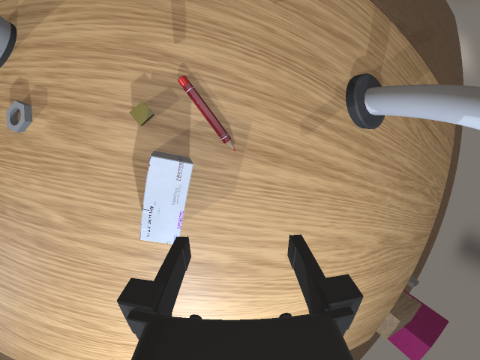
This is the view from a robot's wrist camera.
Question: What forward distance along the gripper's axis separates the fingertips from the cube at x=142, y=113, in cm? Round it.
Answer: Roughly 6cm

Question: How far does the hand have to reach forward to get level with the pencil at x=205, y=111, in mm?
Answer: Roughly 91mm

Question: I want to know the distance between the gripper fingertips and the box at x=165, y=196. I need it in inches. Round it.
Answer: Roughly 3in

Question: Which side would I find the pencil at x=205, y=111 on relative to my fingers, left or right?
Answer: Left

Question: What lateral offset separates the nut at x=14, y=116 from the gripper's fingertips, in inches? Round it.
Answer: Left 10in

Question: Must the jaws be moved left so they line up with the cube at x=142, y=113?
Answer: Yes

